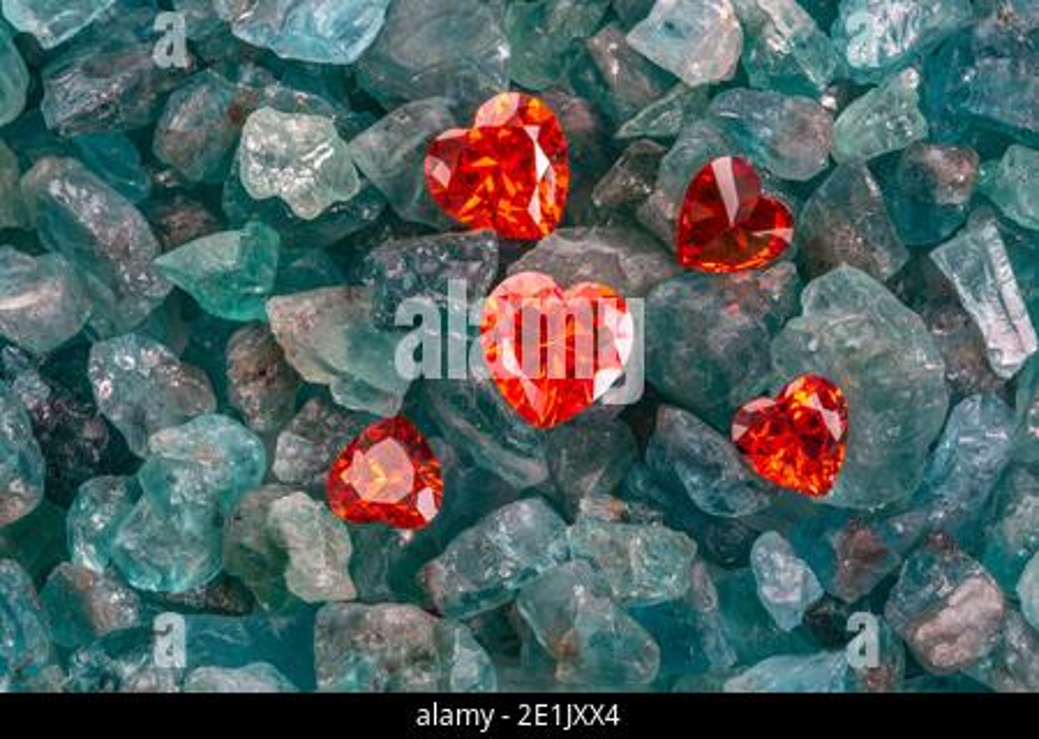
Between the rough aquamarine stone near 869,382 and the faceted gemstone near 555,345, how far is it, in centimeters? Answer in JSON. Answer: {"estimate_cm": 1.7}
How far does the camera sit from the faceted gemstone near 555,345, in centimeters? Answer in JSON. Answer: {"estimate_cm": 12.3}
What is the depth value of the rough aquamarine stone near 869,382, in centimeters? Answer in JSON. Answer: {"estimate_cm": 12.4}
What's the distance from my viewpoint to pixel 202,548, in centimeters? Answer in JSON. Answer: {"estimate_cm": 12.5}
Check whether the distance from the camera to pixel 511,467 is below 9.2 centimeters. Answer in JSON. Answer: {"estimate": false}
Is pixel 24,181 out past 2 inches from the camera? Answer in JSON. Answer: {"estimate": true}
